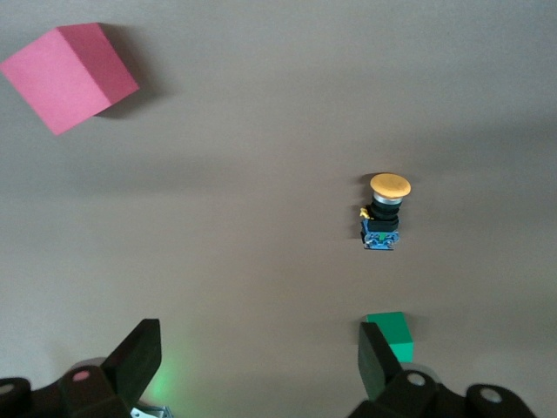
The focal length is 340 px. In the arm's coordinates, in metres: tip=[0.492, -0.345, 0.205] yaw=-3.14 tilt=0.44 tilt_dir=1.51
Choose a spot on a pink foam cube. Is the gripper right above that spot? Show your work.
Pink foam cube: pixel (70, 76)
Where the gripper would land: (275, 169)
Offset right in the image ≈ -0.147 m
Offset up in the image ≈ 0.101 m
Image right, in the arm's axes = (cos(yaw), sin(yaw)) = (cos(-3.14), sin(-3.14)) = (-1.000, -0.002)
Image up, in the arm's axes = (-sin(yaw), cos(yaw)) = (0.002, -1.000)
Move = offset right × image right + offset up × image up = -0.147 × (-1.000, -0.002) + 0.101 × (0.002, -1.000) = (0.147, -0.101) m
New position = tip + move = (0.492, -0.345) + (0.147, -0.101) = (0.639, -0.446) m
Distance to move = √(0.147² + (-0.101)²) = 0.178 m
Lined up (within 0.02 m)? 0.178 ≥ 0.02, so no
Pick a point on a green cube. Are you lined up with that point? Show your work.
Green cube: pixel (392, 322)
Where the gripper would land: (275, 169)
Offset right in the image ≈ 0.149 m
Offset up in the image ≈ -0.216 m
Image right, in the arm's axes = (cos(yaw), sin(yaw)) = (cos(-3.14), sin(-3.14)) = (-1.000, -0.002)
Image up, in the arm's axes = (-sin(yaw), cos(yaw)) = (0.002, -1.000)
Move = offset right × image right + offset up × image up = 0.149 × (-1.000, -0.002) + (-0.216) × (0.002, -1.000) = (-0.149, 0.216) m
New position = tip + move = (0.492, -0.345) + (-0.149, 0.216) = (0.343, -0.129) m
Distance to move = √((-0.149)² + 0.216²) = 0.262 m
Lined up (within 0.02 m)? 0.262 ≥ 0.02, so no
